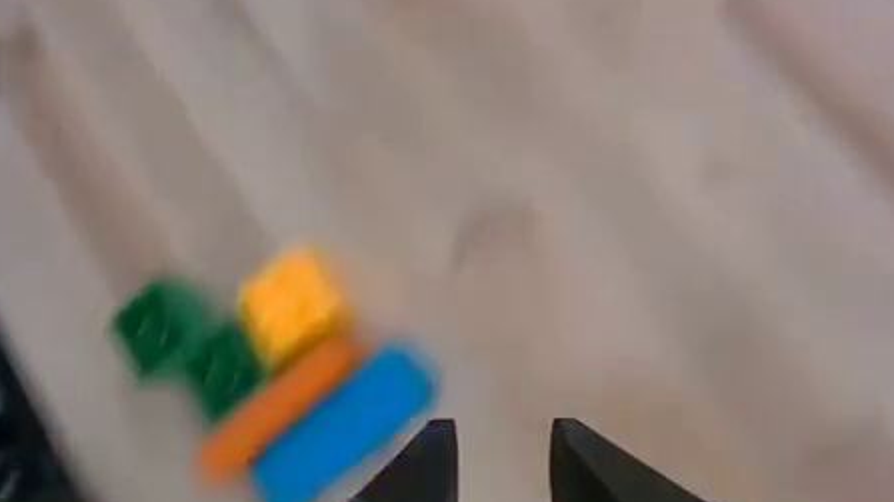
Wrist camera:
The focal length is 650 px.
Which way should the yellow cube at x=295, y=303 be pushed to move it toward the middle of the photo, left or right?

Right

Which side, left or right, should the arm veer to deliberately nudge the yellow cube at x=295, y=303?

Left

After a pan to centre the orange bar at x=277, y=411 that goes twice as far as needed, on which side of centre does the orange bar at x=277, y=411 end up, right or left?

Right

In the camera's view, would moving the gripper a little to the right bring it sideways nearer to the orange bar at x=277, y=411?

No

